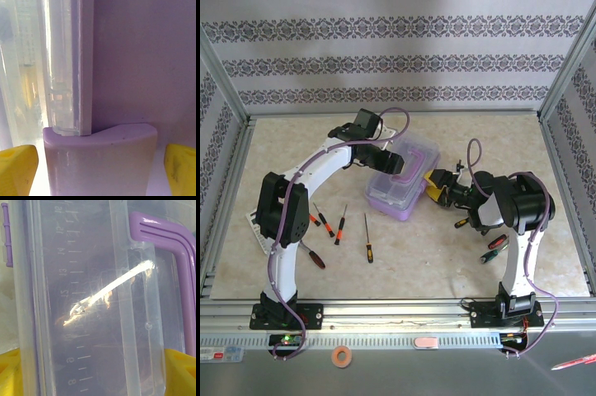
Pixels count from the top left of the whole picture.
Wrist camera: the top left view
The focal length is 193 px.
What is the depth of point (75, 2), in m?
0.067
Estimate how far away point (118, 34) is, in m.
0.074
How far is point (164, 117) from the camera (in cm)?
9.0
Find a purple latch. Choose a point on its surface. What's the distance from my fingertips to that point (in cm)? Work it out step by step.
Where the fingertips would meet: at (99, 153), depth ≈ 9.3 cm
Purple latch: at (98, 157), depth ≈ 8.1 cm
Ahead = object depth − fingertip depth = 8.1 − 9.3 = -1.2 cm
Right of the fingertips ≈ -0.1 cm
Down from the fingertips ≈ -0.3 cm
Total distance = √(ahead² + right² + down²) = √((-1.2)² + (-0.1)² + (-0.3)²) = 1.2 cm
